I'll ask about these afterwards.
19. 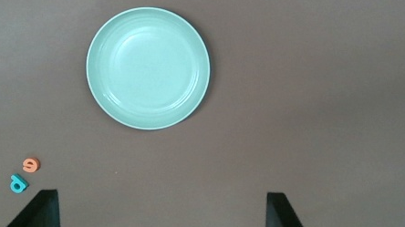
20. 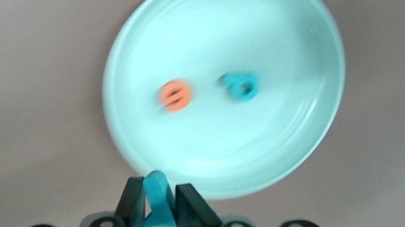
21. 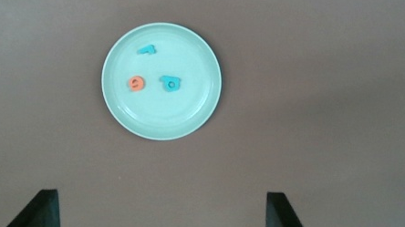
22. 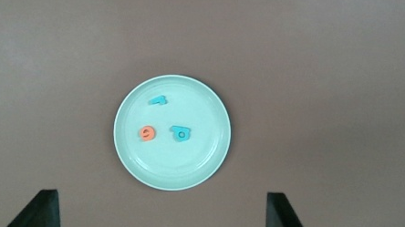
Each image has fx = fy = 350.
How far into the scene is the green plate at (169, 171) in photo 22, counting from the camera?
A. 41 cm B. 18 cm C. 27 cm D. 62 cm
D
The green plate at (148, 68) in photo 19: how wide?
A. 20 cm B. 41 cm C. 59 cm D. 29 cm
A
